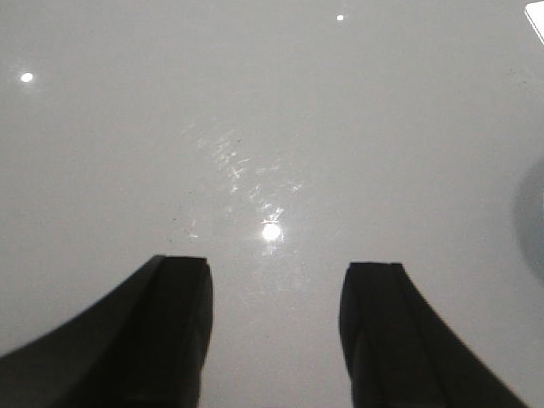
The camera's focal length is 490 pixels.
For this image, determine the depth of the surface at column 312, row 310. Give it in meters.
The depth at the surface at column 312, row 310 is 0.366 metres.
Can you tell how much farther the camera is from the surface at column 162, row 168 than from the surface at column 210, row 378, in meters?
Measured from the camera, the surface at column 162, row 168 sits behind the surface at column 210, row 378 by 0.111 metres.
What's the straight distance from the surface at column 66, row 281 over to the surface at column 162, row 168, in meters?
The straight-line distance between the surface at column 66, row 281 and the surface at column 162, row 168 is 0.127 metres.
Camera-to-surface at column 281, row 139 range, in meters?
The depth at the surface at column 281, row 139 is 0.461 metres.
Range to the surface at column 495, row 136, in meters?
From the lens, the surface at column 495, row 136 is about 0.431 metres away.
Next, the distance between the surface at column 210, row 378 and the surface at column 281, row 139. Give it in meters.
The vector from the surface at column 210, row 378 to the surface at column 281, row 139 has a length of 0.220 metres.
